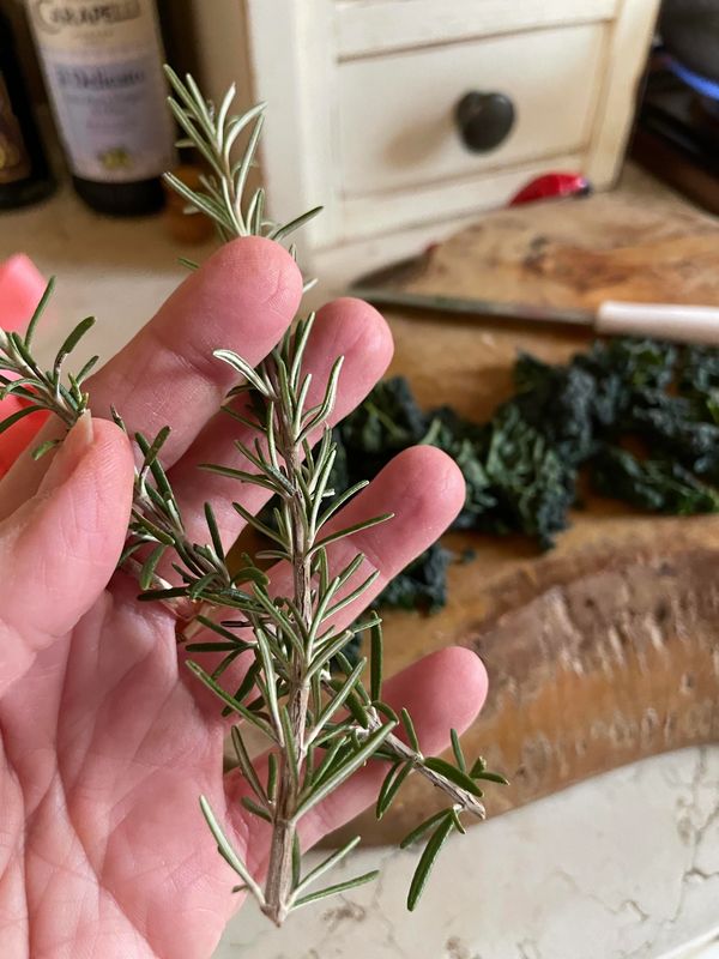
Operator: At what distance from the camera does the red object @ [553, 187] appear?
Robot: 592 millimetres
